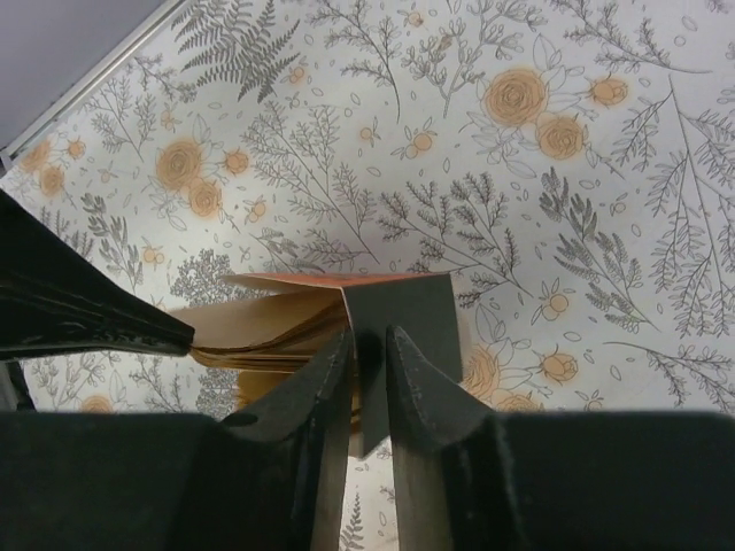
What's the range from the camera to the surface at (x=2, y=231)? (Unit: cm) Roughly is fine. 12cm
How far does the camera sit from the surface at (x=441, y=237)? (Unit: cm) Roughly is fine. 30cm
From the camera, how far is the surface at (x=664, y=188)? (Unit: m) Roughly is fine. 0.26m
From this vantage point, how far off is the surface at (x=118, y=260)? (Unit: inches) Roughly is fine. 15in
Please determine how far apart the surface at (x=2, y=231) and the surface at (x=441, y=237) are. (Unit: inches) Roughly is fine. 9in
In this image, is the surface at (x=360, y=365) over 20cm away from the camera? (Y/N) N
